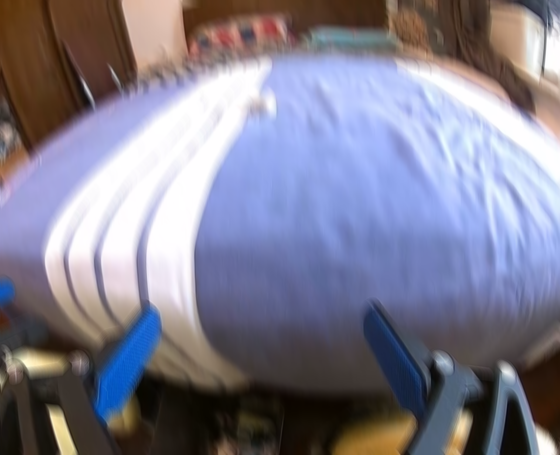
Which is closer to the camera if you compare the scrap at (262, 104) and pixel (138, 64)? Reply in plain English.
Of the two, the scrap at (262, 104) and pixel (138, 64), the one nearest the camera is the scrap at (262, 104).
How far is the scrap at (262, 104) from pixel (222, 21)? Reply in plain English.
The segment joining the scrap at (262, 104) and pixel (222, 21) has a length of 173.3 cm.
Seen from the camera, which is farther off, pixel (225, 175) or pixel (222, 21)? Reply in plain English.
Ranking pixel (225, 175) and pixel (222, 21) by depth, the farther comes out as pixel (222, 21).
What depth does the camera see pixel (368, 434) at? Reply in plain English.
The depth at pixel (368, 434) is 25.6 cm.
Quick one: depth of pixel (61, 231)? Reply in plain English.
The depth of pixel (61, 231) is 21.2 cm.
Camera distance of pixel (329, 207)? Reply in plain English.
Seen from the camera, pixel (329, 207) lies at a depth of 18.7 cm.
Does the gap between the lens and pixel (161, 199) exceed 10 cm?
yes
